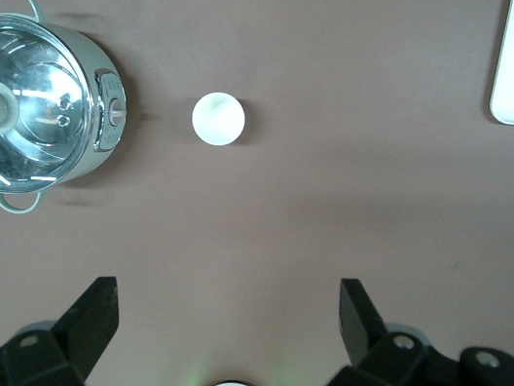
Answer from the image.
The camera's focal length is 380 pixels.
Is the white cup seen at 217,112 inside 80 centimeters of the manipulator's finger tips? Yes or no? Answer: yes
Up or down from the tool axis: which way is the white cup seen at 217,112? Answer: up
